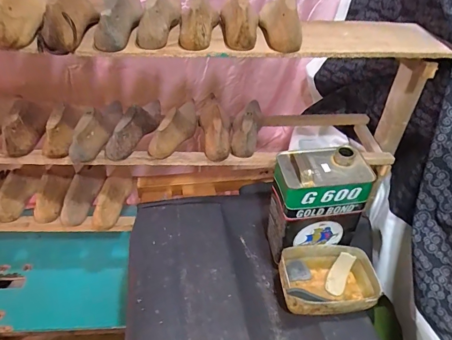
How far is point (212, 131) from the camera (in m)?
0.736
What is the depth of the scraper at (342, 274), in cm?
70.9
